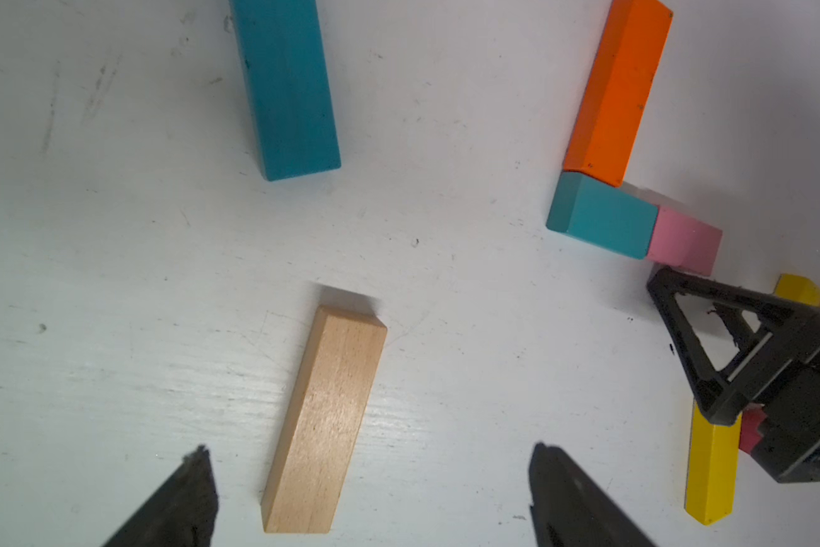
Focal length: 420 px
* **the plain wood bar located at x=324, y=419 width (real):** 32 mm
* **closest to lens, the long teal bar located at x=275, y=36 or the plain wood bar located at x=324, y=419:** the long teal bar
